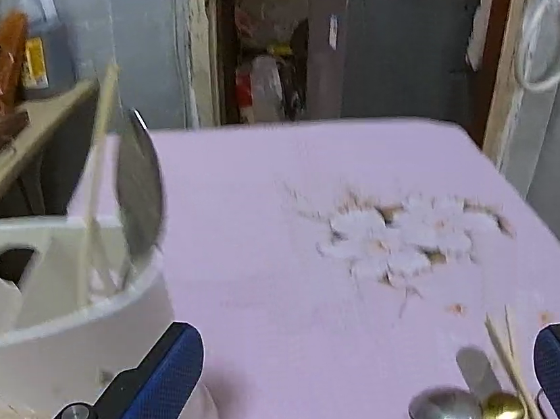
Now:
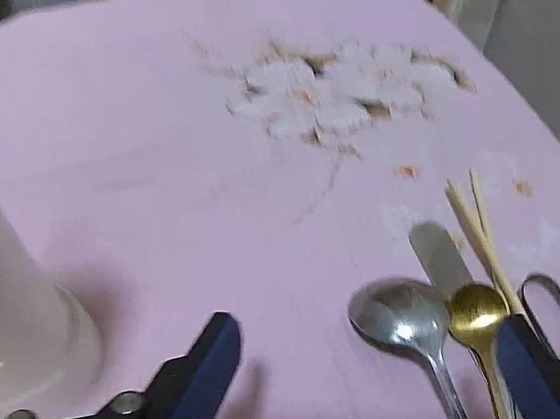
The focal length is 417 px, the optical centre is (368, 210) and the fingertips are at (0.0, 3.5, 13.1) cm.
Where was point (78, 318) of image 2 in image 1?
[208, 402]
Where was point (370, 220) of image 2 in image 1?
[427, 344]
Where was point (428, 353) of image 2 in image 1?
out of view
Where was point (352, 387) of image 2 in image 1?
out of view
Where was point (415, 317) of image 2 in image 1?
[456, 413]
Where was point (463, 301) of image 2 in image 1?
[493, 402]
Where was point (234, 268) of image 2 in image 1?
[326, 376]
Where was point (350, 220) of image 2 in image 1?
[413, 344]
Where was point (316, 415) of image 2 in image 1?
out of view
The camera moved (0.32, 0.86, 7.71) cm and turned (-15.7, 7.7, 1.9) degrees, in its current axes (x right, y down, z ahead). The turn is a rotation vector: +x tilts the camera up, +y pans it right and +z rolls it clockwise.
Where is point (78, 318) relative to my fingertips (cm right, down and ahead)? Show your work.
In image 1: (208, 402)
Lens distortion: too large to triangulate
Depth by eye ≈ 13.8 cm
Right of the camera ≈ -12.0 cm
Down from the camera ≈ 4.5 cm
Offset = (right, down, depth) - fingertips = (-12.0, 4.5, 13.8) - (0.0, 3.5, 13.1) = (-12.0, 1.0, 0.7) cm
Between the fingers? no
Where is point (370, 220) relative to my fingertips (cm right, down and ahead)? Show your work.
In image 1: (427, 344)
Lens distortion: small
Corrected for the turn = (427, 344) rotated by (15.7, -7.7, -1.9) degrees = (371, 224)
Parallax in y = 224 - 220 = 4 px, too small to triangulate
Depth by eye ≈ 21.2 cm
Right of the camera = (x - centre x) × depth / focal length = (370 - 368) × 21.2 / 417 = 0.1 cm
Down from the camera = (y - centre y) × depth / focal length = (220 - 210) × 21.2 / 417 = 0.5 cm
Offset = (right, down, depth) - fingertips = (0.1, 0.5, 21.2) - (0.0, 3.5, 13.1) = (0.1, -3.0, 8.1) cm
Between the fingers? no
